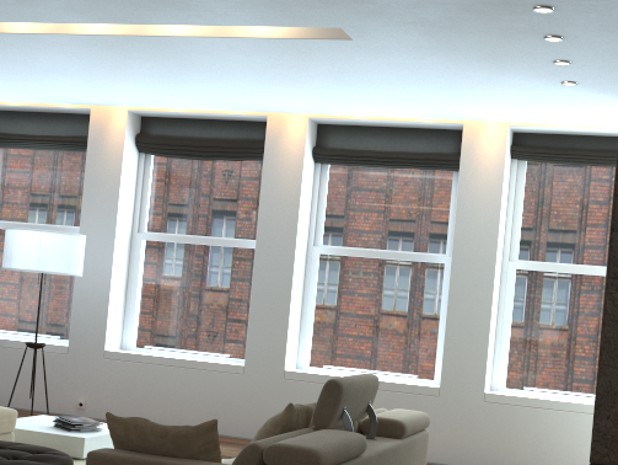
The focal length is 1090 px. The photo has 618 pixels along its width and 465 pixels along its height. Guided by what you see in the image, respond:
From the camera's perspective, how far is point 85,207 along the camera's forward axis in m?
10.7

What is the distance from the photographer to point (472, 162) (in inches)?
376

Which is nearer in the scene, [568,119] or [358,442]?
[358,442]

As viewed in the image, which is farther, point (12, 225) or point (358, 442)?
point (12, 225)

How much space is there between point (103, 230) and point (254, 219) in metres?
1.47

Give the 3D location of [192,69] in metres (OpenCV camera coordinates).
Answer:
(-0.89, -1.24, 8.40)

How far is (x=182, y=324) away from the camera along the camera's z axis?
34.9 ft

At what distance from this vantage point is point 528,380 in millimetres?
9567

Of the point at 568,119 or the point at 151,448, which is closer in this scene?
the point at 151,448

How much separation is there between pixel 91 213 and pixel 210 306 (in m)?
1.47

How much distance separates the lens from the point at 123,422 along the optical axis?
4.74m

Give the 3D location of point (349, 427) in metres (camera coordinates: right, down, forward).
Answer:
(0.21, 0.99, 5.50)

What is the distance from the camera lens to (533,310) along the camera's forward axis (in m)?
9.61

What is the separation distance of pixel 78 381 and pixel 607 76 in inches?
232

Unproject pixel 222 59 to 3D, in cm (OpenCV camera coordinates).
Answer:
(-62, -124, 795)

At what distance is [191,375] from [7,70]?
10.4ft

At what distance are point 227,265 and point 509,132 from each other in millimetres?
2971

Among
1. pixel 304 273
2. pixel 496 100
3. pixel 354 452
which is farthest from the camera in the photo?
pixel 304 273

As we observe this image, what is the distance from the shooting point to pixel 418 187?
1007 centimetres

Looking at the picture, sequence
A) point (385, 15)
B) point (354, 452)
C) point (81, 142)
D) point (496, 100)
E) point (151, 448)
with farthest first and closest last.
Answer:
1. point (81, 142)
2. point (496, 100)
3. point (385, 15)
4. point (354, 452)
5. point (151, 448)

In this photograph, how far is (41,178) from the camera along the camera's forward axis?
11.3 m

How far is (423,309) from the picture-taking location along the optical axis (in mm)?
9920

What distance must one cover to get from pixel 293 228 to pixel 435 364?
5.91ft
